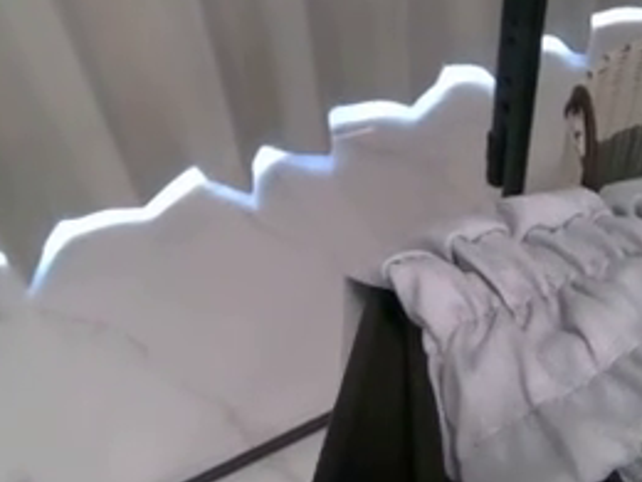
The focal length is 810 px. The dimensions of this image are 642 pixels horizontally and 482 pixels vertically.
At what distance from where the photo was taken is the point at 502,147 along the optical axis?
2.712 feet

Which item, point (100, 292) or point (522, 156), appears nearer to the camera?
point (522, 156)

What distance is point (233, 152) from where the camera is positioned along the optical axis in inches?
58.28

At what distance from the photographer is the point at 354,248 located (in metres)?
1.43

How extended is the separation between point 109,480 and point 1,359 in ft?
1.04

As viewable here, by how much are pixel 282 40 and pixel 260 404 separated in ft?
2.00

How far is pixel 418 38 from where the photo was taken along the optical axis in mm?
1559

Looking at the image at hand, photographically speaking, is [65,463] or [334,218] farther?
[334,218]

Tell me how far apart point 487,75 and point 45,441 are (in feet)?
3.63

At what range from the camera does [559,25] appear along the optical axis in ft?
5.51

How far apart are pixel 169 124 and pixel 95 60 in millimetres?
191

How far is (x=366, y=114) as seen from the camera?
1.63 m

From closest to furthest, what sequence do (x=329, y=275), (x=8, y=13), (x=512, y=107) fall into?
1. (x=512, y=107)
2. (x=8, y=13)
3. (x=329, y=275)

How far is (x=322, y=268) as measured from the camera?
1.41 meters

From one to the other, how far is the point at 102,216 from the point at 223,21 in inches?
17.22

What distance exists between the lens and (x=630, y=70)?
3.382ft

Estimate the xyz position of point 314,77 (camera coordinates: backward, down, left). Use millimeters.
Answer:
(-1445, -285, 6)

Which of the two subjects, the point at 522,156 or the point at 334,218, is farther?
the point at 334,218

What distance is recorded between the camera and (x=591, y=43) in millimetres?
1741

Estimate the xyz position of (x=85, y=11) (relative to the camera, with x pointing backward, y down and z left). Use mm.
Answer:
(-1240, -338, 346)

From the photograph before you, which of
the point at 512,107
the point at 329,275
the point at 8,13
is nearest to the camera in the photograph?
the point at 512,107

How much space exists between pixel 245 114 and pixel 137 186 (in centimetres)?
23.9

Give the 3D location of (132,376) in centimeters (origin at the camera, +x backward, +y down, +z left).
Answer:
(-130.2, 22.1, 30.1)
